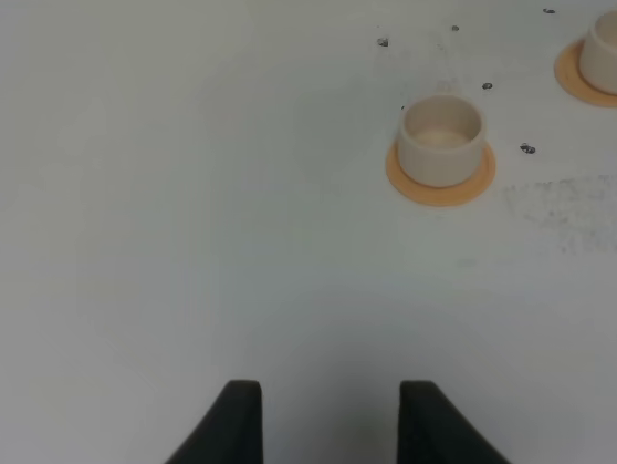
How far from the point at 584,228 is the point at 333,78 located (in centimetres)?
21.9

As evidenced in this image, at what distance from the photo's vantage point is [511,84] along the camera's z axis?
498mm

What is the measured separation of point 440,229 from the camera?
42.1 cm

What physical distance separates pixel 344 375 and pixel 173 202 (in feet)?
0.570

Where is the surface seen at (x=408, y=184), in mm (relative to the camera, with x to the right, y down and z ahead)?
(66, -31, 442)

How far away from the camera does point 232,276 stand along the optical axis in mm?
413

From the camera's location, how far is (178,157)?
1.579 feet

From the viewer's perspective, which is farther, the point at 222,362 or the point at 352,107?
the point at 352,107

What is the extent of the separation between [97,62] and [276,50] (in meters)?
0.147

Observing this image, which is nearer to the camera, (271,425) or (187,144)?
(271,425)

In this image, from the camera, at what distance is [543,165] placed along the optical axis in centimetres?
44.7

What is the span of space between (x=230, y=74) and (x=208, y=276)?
19.3cm

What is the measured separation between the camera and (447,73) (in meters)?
0.512

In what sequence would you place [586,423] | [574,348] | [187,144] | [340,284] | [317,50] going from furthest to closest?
1. [317,50]
2. [187,144]
3. [340,284]
4. [574,348]
5. [586,423]

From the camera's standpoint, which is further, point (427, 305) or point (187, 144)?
point (187, 144)

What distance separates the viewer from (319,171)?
18.20 inches

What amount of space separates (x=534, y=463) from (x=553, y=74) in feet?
0.968

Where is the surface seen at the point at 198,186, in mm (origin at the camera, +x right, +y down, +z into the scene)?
(-75, -31, 462)

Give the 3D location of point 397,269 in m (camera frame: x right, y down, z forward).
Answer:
(0.054, 0.023, 0.405)

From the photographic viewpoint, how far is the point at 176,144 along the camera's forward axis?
1.606 ft

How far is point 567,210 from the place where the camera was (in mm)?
422

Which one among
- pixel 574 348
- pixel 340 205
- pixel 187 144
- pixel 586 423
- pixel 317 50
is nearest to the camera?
pixel 586 423

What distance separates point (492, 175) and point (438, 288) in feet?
0.318
